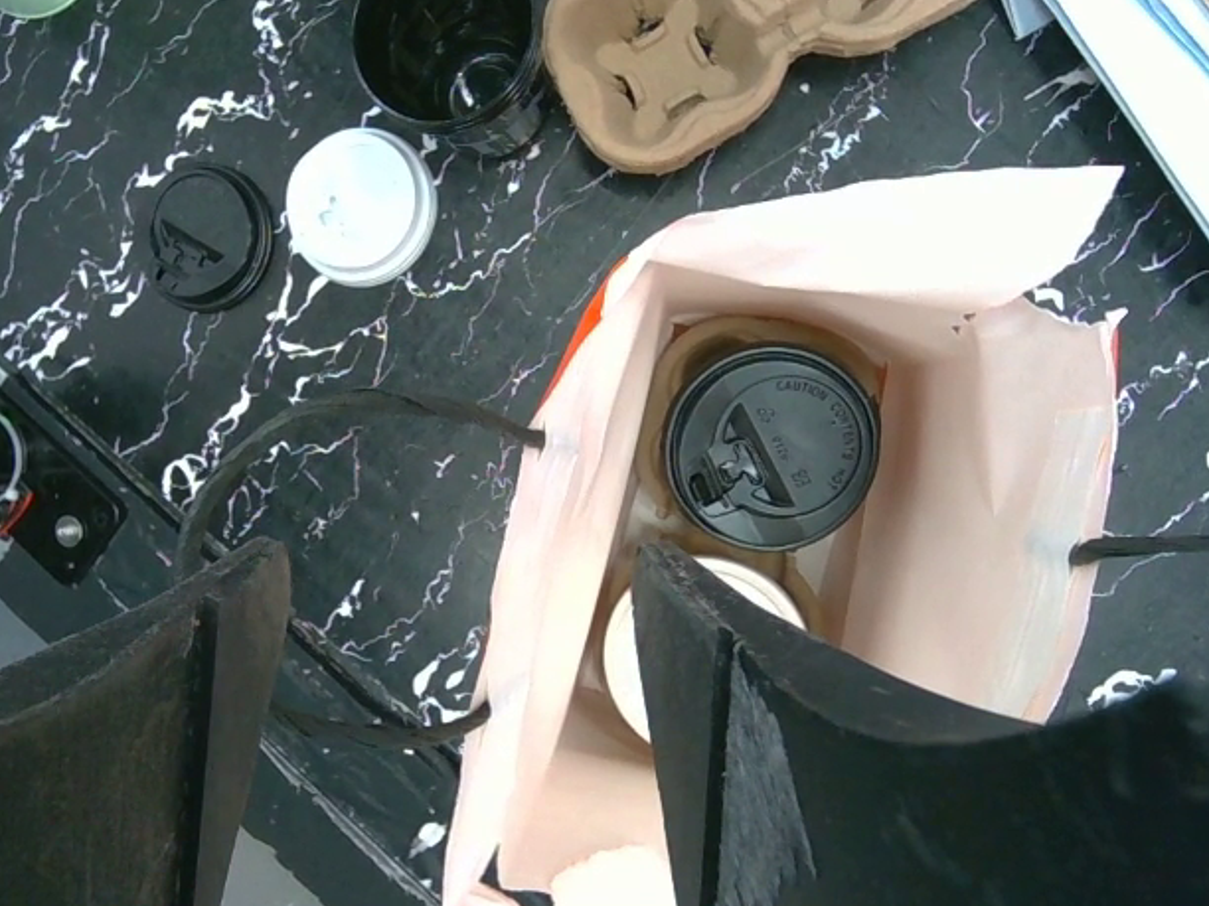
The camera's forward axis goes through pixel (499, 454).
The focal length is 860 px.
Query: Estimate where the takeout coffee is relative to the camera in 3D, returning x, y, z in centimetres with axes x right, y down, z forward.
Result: 11.2, -0.3, 35.6
